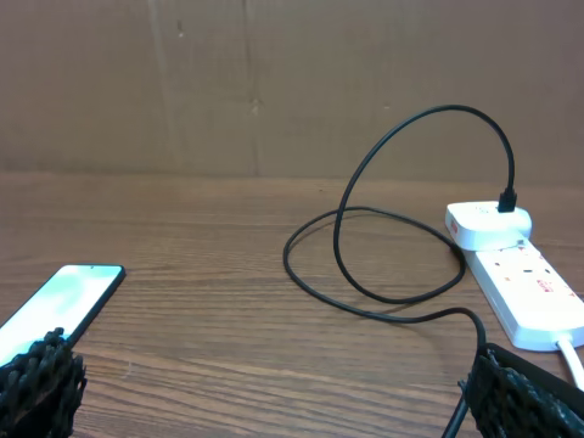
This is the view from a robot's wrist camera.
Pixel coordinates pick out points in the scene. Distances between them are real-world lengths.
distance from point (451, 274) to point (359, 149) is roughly 26.1 centimetres
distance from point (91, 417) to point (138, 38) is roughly 51.6 centimetres
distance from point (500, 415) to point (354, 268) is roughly 32.9 centimetres
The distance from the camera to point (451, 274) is 39.9 centimetres.
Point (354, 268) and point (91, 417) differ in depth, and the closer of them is point (91, 417).
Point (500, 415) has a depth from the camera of 8.6 centimetres.
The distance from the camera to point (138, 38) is 57.6 centimetres.
